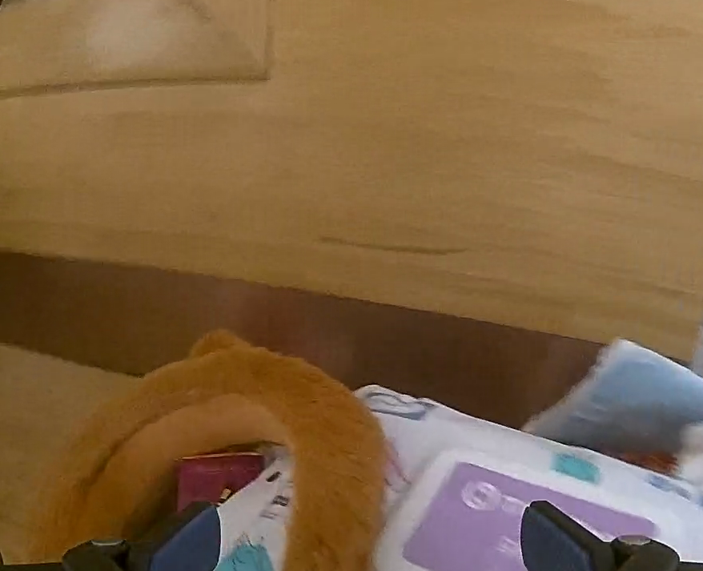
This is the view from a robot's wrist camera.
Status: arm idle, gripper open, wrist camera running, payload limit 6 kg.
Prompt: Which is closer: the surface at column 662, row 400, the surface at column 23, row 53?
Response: surface at column 662, row 400

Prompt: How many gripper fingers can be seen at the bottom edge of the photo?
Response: Two gripper fingers can be seen.

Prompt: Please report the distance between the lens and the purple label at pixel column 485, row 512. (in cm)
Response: 20.5

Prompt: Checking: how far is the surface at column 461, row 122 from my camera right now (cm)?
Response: 28.5

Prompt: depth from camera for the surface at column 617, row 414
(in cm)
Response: 27.5

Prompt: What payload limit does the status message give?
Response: The payload limit is given as 6 kg.

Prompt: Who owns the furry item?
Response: The photo can't tell me that.

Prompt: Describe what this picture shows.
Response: A curved, furry orange-brown item lies beside a white and purple object on white patterned fabric, with a wooden surface crossed by a dark brown band behind them.

